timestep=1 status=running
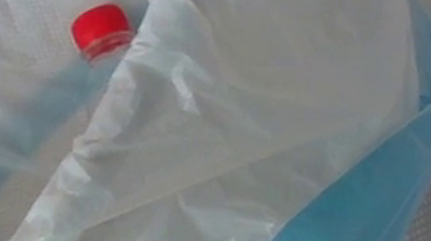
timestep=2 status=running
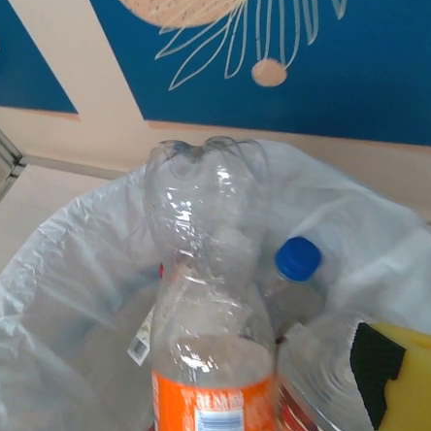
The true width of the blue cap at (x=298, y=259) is 3.1 cm.
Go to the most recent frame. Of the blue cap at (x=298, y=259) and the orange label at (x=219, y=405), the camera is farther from the blue cap.
